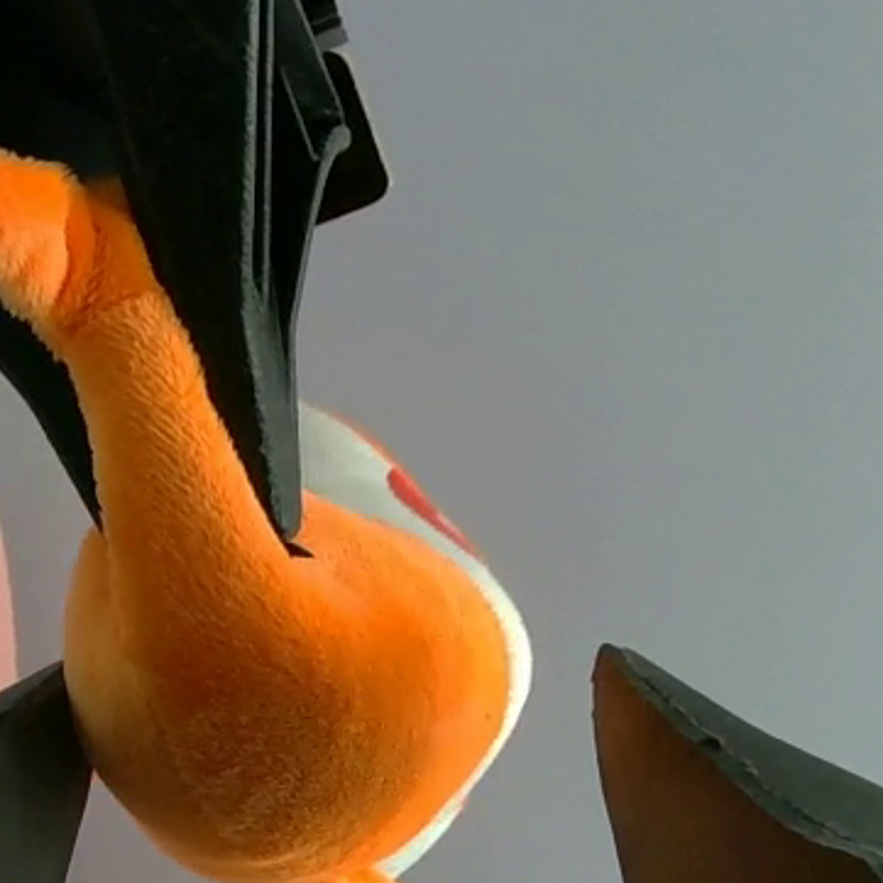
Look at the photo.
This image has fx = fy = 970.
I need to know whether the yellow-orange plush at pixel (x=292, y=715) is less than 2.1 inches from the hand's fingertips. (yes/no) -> yes
